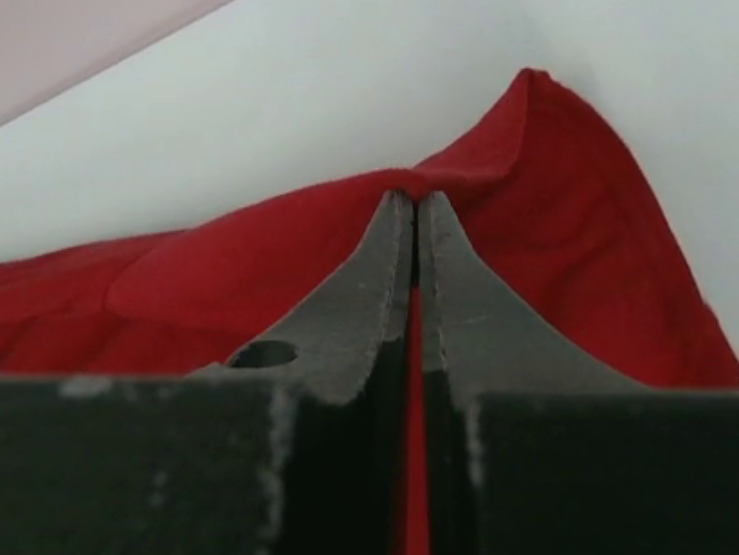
<question>Which object, the spot at pixel [164, 226] or the spot at pixel [678, 53], has more distance to the camera?</question>
<answer>the spot at pixel [164, 226]</answer>
<question>Checking: how far is the spot at pixel [146, 60] from my camera right now? Use millimeters.</question>
<answer>402 millimeters</answer>
<question>What's the depth to the spot at pixel [191, 15]? Use millimeters.</question>
<answer>378 millimeters</answer>
<question>How far into the scene is the spot at pixel [730, 364], counting from the camera? Use millimeters.</question>
<answer>281 millimeters</answer>
<question>Is the spot at pixel [707, 429] nearer than 53 millimeters to the camera or not? Write 1 for yes and 0 for no.</question>
<answer>1</answer>
<question>Estimate the camera's range to the spot at pixel [69, 229]. Use millimeters.</question>
<answer>494 millimeters</answer>
